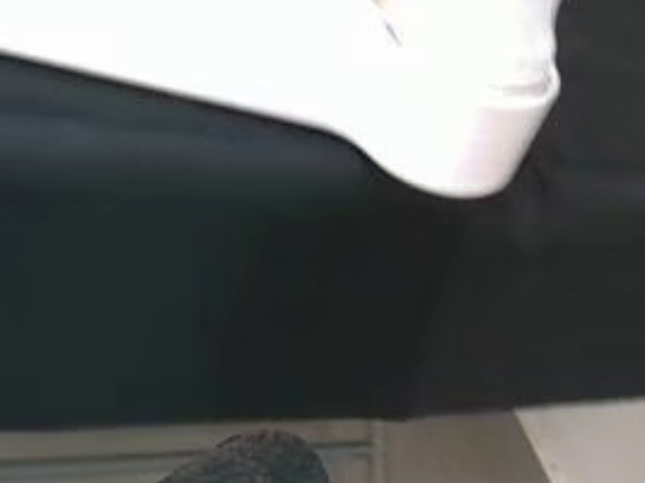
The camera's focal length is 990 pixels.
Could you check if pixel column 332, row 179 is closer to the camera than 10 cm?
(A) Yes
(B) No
B
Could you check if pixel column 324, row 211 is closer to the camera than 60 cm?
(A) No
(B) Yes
B
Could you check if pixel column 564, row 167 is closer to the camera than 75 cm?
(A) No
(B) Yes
B
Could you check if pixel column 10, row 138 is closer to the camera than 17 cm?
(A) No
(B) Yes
A
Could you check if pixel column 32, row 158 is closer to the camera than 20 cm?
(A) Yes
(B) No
B
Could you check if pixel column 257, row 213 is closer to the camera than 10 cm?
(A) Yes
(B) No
B
